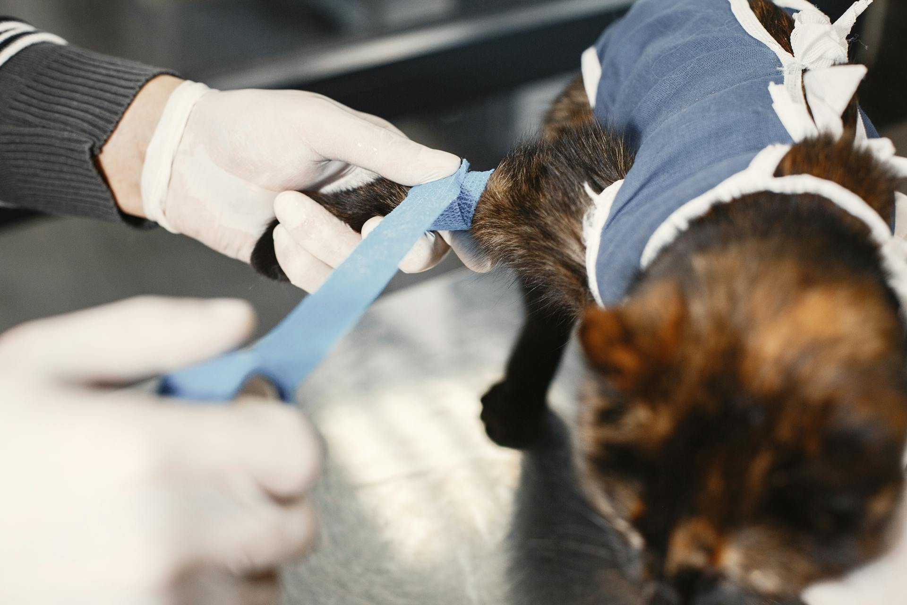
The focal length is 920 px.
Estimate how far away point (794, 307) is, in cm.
29.5
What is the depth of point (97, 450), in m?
0.259
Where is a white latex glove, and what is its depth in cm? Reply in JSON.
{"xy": [275, 158], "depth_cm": 42.8}
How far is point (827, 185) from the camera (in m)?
0.322
